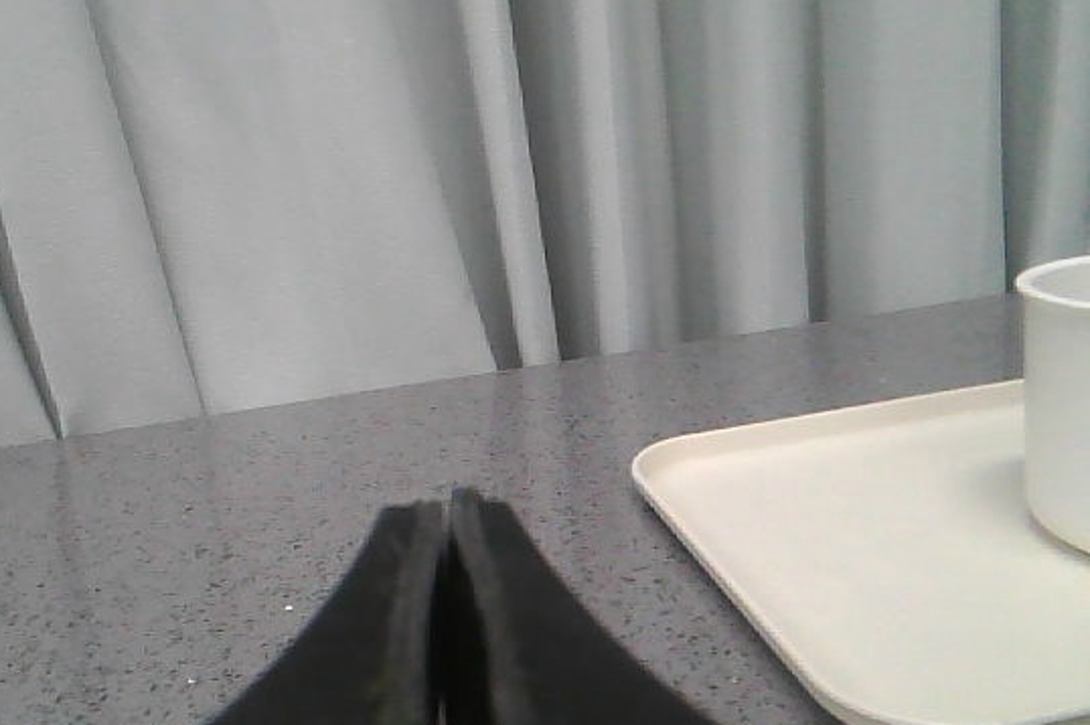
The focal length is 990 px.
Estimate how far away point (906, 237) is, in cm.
67.6
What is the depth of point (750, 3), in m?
0.619
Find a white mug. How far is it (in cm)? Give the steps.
Pixel: (1056, 276)
Edges: (1052, 262), (1052, 531)
Size in pixels = 531 - 262 = 269 px
True size ≈ 9.5 cm
Distance from the camera = focal length * true size / size in pixels = 990 * 9.5 / 269 = 35.0 cm
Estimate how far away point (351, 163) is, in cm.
60.7
